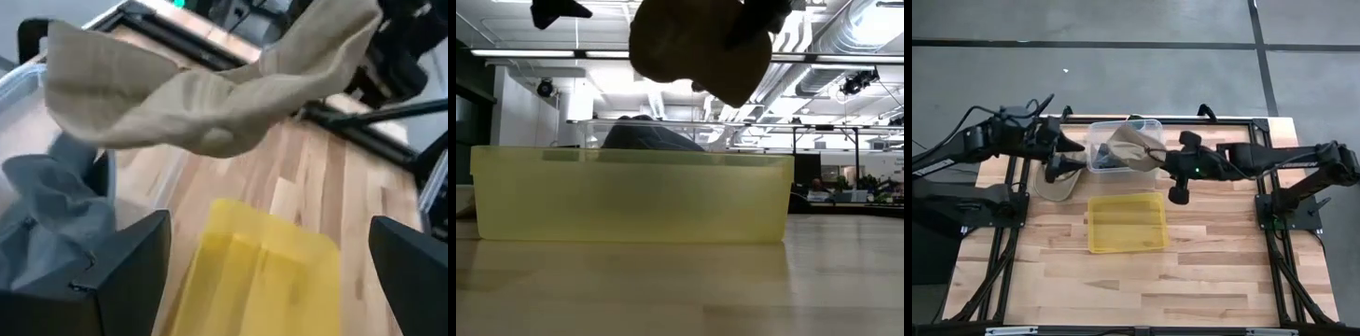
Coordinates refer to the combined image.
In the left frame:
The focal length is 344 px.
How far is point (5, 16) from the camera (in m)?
1.954
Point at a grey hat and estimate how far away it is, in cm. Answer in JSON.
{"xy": [55, 191], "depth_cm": 25.5}
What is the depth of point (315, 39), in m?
0.215
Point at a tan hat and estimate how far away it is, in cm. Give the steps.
Position in the image: (208, 96)
Edges: (46, 102), (362, 58)
Span in the image = sqrt((362 - 46)^2 + (102 - 58)^2) = 319 px
Actual span: about 18.1 cm
Distance from the camera = focal length * actual span / span in the image = 344 * 18.1 / 319 = 19.5 cm
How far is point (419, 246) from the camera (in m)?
0.083
